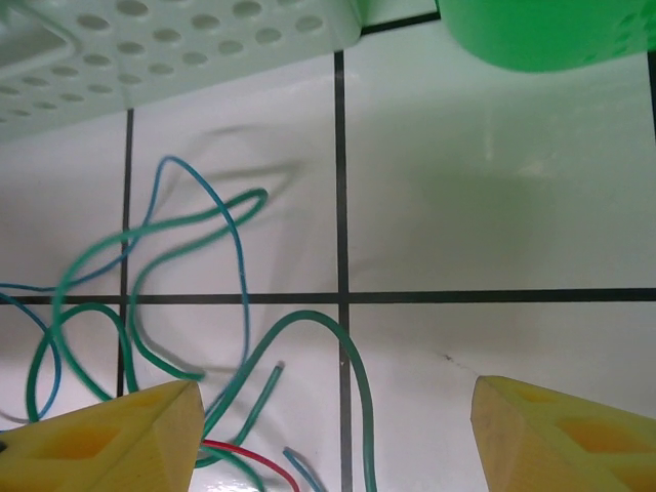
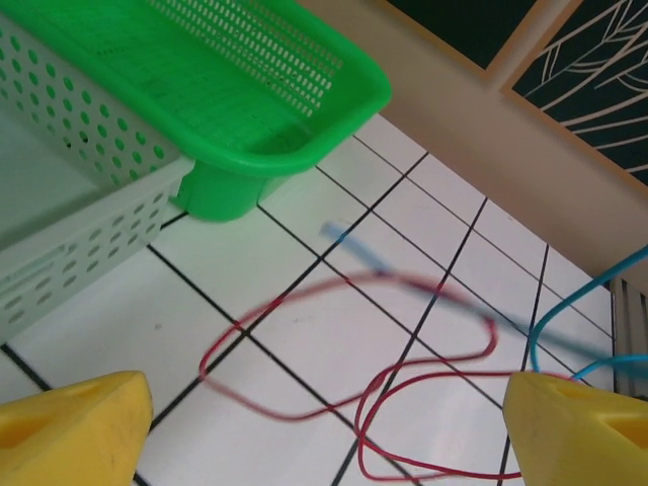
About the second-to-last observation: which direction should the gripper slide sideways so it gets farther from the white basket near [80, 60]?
Right.
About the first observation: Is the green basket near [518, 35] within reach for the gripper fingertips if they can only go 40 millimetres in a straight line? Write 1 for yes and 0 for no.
0
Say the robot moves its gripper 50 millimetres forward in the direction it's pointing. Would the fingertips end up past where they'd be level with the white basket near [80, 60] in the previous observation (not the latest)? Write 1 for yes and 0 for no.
0
